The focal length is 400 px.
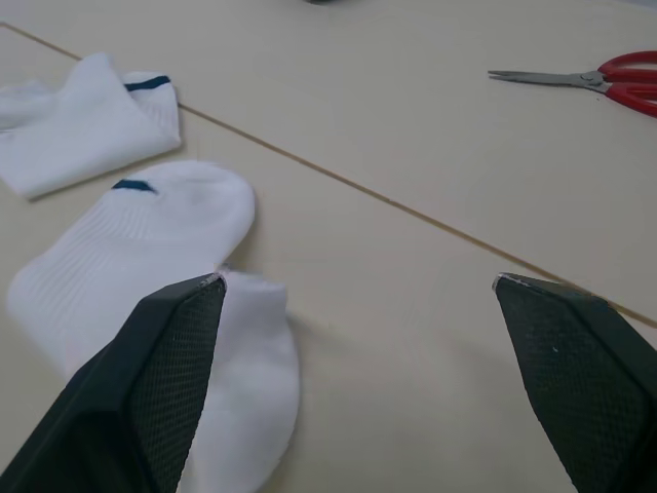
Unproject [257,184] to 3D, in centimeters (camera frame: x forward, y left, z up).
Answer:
(22.5, 4.0, 3.3)

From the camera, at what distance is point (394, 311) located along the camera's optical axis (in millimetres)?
174

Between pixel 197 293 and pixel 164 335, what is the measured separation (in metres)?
0.019

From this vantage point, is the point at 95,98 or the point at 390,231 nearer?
the point at 390,231

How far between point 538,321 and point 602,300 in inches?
0.49

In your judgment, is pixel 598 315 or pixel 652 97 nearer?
pixel 598 315

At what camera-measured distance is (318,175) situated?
9.16 inches

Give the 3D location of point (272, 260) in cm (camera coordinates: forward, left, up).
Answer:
(19.0, 2.6, -0.8)

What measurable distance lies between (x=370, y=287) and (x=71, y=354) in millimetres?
123

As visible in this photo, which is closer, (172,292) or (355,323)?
(172,292)

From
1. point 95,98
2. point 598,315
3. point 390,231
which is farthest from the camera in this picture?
point 95,98

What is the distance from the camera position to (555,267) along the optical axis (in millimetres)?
193

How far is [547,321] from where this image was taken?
79 millimetres

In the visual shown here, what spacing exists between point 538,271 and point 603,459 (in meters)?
0.138

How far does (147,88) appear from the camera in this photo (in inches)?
11.11

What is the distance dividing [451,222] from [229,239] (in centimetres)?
11.4

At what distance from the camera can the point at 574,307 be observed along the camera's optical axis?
0.073m

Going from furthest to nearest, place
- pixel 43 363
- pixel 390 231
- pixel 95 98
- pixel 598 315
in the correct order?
pixel 95 98, pixel 390 231, pixel 43 363, pixel 598 315

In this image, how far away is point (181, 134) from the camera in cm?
25.4

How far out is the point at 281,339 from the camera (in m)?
0.159

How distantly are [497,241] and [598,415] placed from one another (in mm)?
148

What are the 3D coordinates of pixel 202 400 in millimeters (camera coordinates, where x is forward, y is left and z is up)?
(87, 27, -34)

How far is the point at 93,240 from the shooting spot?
185mm
